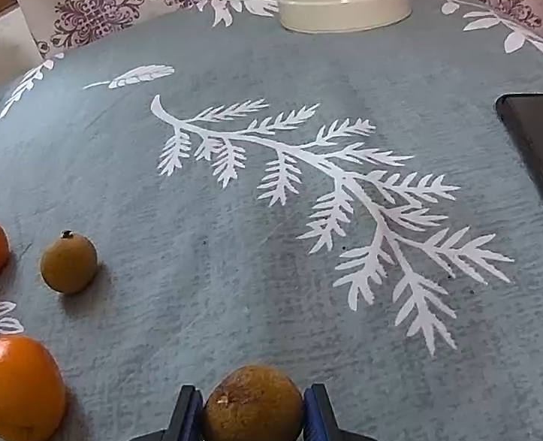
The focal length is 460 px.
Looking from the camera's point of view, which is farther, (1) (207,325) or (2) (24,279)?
(2) (24,279)

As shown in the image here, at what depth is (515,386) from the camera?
121mm

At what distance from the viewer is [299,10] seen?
38.0cm

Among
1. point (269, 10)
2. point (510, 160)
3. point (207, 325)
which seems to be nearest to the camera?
point (207, 325)

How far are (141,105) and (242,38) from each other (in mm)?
128

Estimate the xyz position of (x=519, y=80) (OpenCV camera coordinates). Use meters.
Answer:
(0.154, -0.091, 0.251)

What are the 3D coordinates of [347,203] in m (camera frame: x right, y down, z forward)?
(0.033, -0.008, 0.201)

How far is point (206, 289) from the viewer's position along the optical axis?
0.18 m

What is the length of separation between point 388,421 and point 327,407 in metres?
0.03

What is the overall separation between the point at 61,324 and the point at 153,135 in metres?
0.15

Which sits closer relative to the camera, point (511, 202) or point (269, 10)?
point (511, 202)

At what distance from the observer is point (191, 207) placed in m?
0.23

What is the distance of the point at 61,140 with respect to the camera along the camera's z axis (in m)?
0.34

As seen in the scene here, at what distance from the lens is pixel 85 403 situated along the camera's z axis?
0.15 m

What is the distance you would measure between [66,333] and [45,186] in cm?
14.5

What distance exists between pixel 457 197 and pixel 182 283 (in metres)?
0.12

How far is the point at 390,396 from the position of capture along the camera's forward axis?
0.13 metres

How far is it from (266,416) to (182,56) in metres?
0.36

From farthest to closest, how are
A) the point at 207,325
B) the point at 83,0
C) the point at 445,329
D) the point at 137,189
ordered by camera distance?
the point at 83,0 > the point at 137,189 > the point at 207,325 > the point at 445,329

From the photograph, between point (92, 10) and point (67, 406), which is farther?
point (92, 10)

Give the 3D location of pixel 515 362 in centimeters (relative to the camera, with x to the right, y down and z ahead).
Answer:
(7.8, 4.2, 12.7)

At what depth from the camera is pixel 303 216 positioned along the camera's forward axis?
0.661 feet

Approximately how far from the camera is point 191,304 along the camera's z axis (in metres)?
0.18
